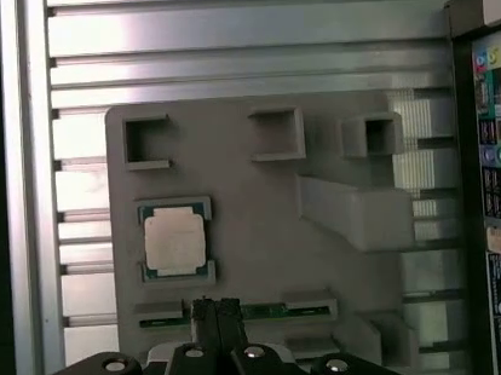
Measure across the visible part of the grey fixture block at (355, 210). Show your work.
Actual size ~ 2.8 cm
Edge pixels: (351, 245), (359, 188)
Size in the image = sqrt((359 - 351)**2 + (245 - 188)**2) = 58 px
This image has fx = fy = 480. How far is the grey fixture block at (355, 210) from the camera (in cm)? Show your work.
Distance = focal length * actual size / size in the image = 480 * 2.8 / 58 = 23.2 cm
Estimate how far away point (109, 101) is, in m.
0.372
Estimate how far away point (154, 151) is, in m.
0.365
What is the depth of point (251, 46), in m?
0.375
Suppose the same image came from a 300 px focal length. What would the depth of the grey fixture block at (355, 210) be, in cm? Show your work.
Distance = focal length * actual size / size in the image = 300 * 2.8 / 58 = 14.5 cm
